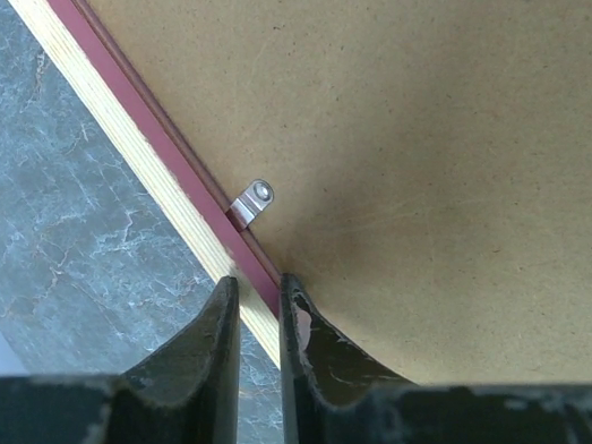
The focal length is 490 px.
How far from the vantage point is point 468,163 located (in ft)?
0.380

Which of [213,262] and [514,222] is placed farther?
[213,262]

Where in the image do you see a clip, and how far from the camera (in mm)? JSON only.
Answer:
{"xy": [257, 199], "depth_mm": 153}

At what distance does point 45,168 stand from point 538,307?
0.201 meters

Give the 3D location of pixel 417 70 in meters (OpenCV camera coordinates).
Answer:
(0.027, -0.034, 0.110)

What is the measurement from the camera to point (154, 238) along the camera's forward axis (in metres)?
0.196

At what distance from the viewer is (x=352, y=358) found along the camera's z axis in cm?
8.5

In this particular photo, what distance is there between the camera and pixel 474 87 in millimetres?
106

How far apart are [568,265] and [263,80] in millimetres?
88

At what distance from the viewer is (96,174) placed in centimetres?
19.5

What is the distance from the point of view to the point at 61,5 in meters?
0.148

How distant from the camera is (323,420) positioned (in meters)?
0.044

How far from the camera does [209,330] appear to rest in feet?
0.319

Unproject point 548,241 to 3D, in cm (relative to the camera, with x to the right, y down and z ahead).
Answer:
(5.8, 0.5, 11.6)

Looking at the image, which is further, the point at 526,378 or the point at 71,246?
the point at 71,246

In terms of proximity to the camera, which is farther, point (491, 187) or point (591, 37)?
point (491, 187)

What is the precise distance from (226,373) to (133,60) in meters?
0.107

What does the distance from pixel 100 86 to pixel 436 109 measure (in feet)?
0.347
